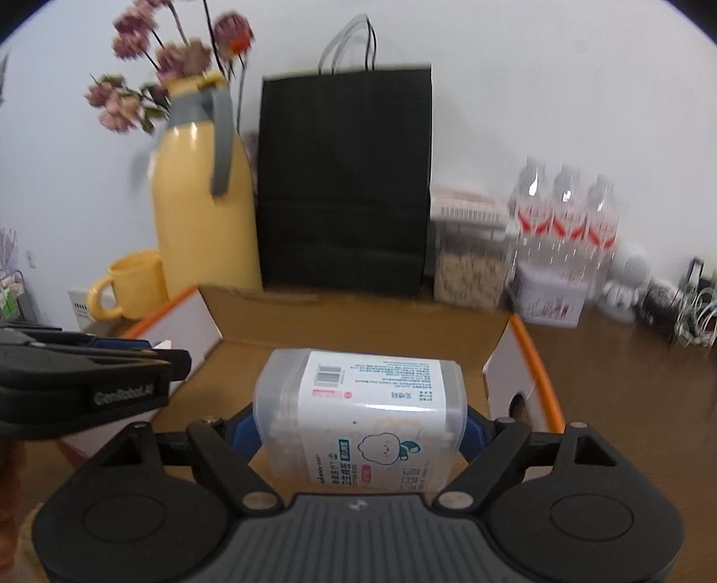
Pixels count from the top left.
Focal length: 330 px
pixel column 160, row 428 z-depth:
245 millimeters
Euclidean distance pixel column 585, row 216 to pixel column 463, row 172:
212 millimeters
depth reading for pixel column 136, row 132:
557 millimeters
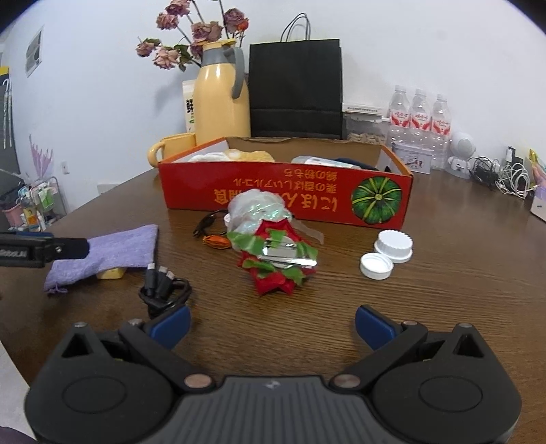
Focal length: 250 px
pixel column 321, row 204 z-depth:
288 millimeters
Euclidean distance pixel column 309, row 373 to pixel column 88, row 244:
208 millimeters
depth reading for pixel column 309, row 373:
138 millimeters
